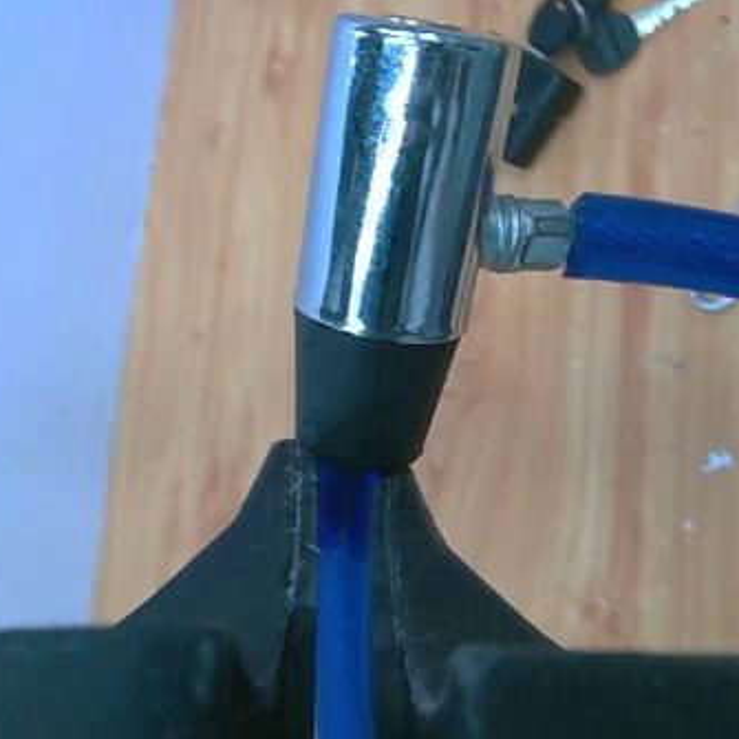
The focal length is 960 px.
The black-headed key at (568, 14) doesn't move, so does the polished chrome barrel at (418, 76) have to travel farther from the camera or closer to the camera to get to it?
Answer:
farther
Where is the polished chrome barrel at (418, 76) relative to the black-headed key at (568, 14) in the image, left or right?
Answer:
left
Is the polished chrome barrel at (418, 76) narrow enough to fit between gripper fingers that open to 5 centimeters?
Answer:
yes
